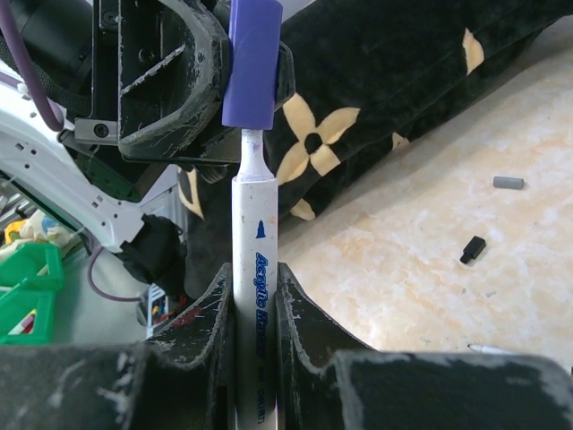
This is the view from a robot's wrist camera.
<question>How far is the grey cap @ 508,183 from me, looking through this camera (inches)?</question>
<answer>approx. 18.6 inches</answer>
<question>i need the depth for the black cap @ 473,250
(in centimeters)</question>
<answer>approx. 43.6 centimeters</answer>
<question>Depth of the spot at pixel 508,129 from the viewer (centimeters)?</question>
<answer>approx. 53.2 centimeters</answer>
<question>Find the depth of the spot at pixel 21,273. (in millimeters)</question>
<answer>approx. 835 millimeters</answer>
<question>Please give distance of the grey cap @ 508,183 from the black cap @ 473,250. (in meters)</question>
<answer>approx. 0.104 meters</answer>
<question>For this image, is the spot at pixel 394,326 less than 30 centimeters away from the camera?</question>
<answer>no</answer>
